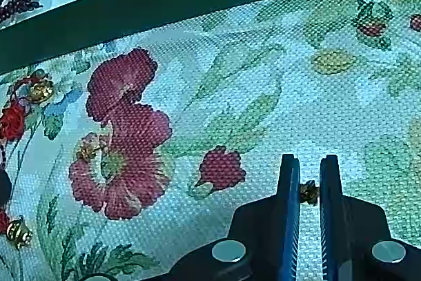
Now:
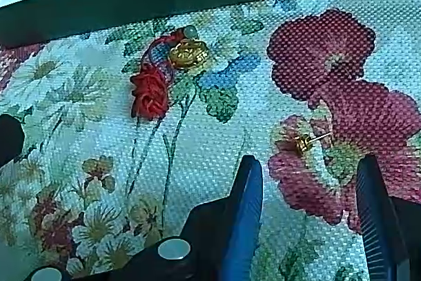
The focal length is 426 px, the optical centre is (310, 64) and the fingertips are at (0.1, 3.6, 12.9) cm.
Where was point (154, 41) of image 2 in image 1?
[19, 83]
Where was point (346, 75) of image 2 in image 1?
[129, 100]
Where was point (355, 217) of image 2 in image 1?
[111, 207]
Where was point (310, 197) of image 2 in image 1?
[87, 192]
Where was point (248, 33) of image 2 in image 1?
[80, 72]
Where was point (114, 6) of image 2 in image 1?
[8, 54]
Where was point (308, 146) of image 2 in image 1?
[94, 155]
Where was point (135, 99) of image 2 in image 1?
[1, 125]
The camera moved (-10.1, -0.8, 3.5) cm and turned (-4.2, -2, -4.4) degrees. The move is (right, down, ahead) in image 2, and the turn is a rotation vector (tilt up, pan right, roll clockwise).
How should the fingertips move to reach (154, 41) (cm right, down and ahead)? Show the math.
Match in image 1: (19, 83)
Lens distortion: too large to triangulate
Depth by eye ≈ 19.2 cm
Right of the camera ≈ -7.4 cm
Down from the camera ≈ -1.1 cm
Offset = (right, down, depth) − fingertips = (-7.4, -1.1, 19.2) − (0.1, 3.6, 12.9) = (-7.5, -4.7, 6.3) cm
If I closed now, would that point be between the fingertips? no
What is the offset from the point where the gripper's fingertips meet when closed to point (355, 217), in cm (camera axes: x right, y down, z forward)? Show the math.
Match in image 1: (111, 207)
Lens distortion: too large to triangulate
Depth by eye ≈ 13.6 cm
Right of the camera ≈ 1.5 cm
Down from the camera ≈ 5.2 cm
Offset = (right, down, depth) − fingertips = (1.5, 5.2, 13.6) − (0.1, 3.6, 12.9) = (1.4, 1.6, 0.7) cm
If I closed now, would that point be between the fingertips? maybe
